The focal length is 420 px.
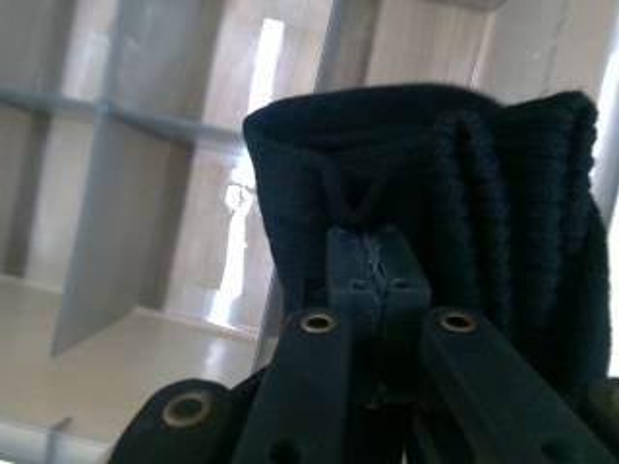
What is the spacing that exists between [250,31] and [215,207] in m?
0.07

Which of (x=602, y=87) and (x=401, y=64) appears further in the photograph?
(x=401, y=64)

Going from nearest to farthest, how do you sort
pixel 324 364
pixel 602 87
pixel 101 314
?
1. pixel 324 364
2. pixel 602 87
3. pixel 101 314

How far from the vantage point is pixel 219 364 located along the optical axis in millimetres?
148

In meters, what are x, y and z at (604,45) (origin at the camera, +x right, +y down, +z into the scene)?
(0.062, -0.039, 0.086)

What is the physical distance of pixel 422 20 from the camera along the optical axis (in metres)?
0.16

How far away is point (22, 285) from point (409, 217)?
161 millimetres

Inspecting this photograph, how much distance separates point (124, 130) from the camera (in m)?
0.13

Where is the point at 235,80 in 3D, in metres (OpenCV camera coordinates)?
(-0.029, -0.060, 0.166)

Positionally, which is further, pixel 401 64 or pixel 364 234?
pixel 401 64

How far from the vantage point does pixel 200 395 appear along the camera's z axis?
0.06 meters

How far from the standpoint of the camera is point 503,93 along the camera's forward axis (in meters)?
0.14

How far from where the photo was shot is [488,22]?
15.8cm

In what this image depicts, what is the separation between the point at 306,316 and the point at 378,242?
0.083ft

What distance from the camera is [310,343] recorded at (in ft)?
0.22

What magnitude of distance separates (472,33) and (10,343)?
0.19 m

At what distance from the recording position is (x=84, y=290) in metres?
0.13

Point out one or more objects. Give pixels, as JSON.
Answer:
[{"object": "black sock", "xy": [449, 203]}]
